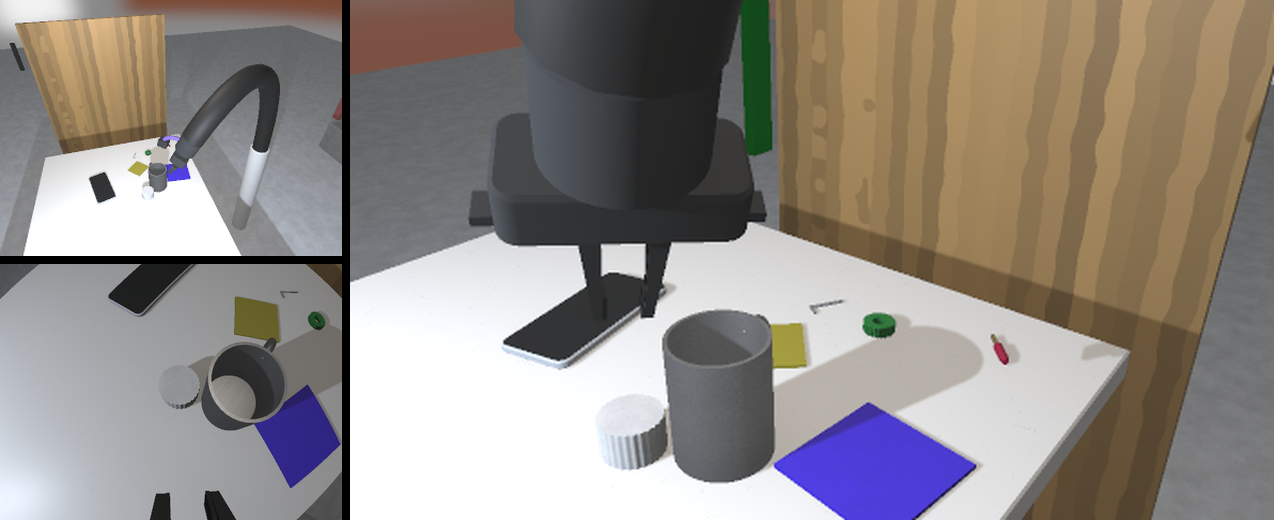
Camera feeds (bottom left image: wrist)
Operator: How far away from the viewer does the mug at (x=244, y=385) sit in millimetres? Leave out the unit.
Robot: 273
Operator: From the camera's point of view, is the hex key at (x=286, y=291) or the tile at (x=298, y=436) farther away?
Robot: hex key
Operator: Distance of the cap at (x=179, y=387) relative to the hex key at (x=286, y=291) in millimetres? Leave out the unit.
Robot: 250
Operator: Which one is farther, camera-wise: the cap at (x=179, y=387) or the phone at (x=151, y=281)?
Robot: phone
